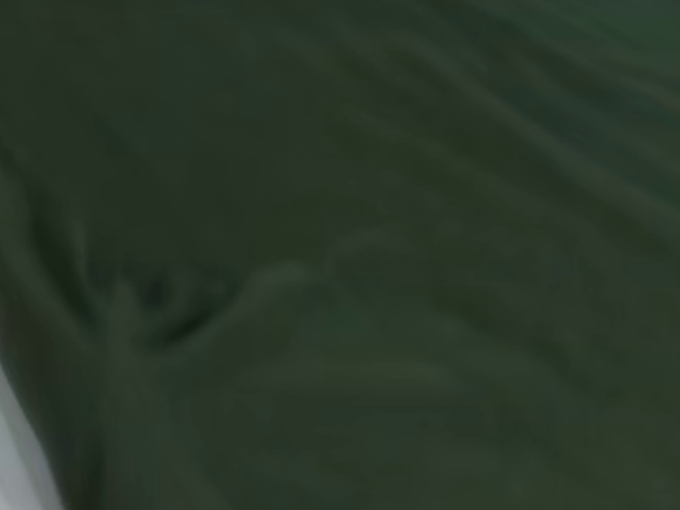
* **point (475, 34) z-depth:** 56 cm.
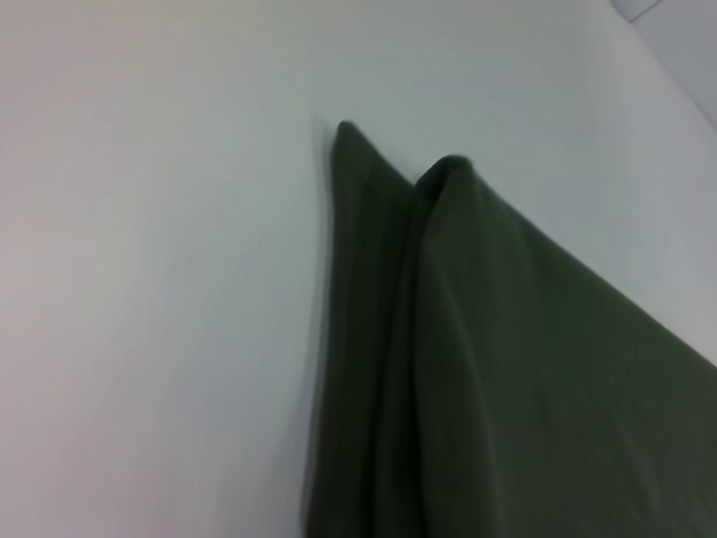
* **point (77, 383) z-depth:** 17 cm.
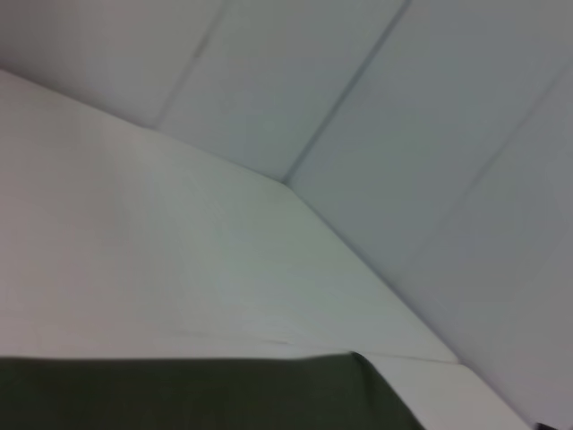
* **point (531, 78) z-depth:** 96 cm.
